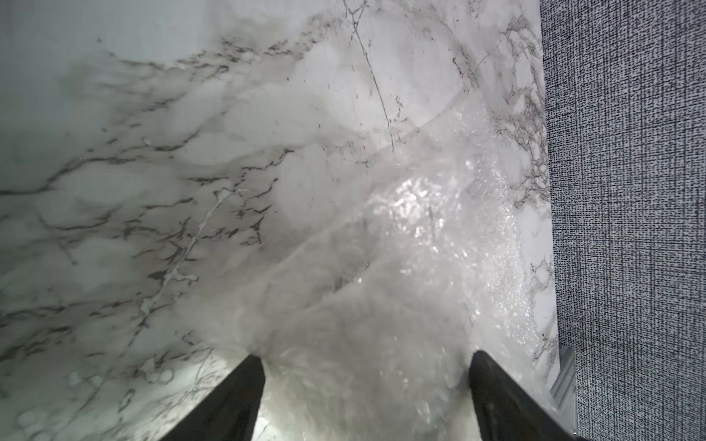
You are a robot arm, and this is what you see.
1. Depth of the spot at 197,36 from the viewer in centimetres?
9.6
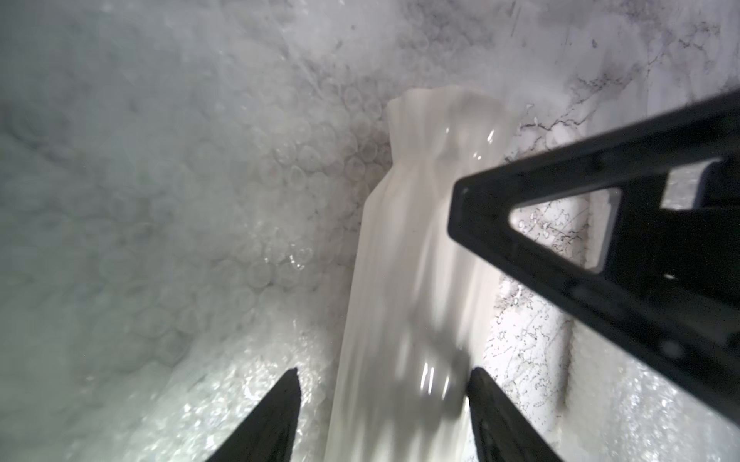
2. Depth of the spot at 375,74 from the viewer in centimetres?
11.9
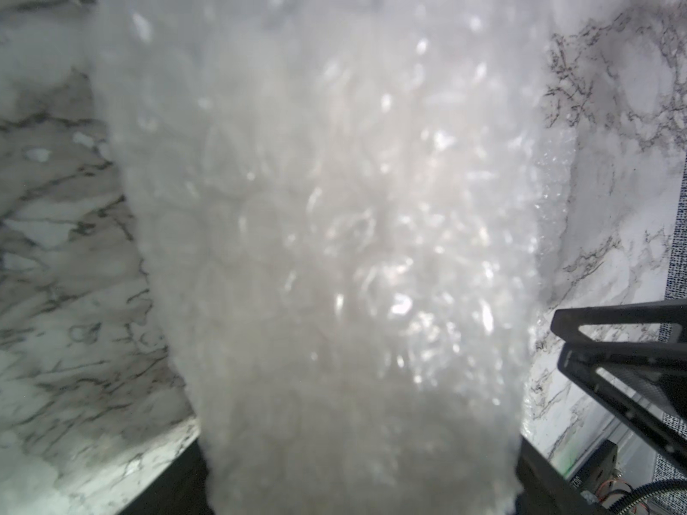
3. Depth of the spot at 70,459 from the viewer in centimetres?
8.6
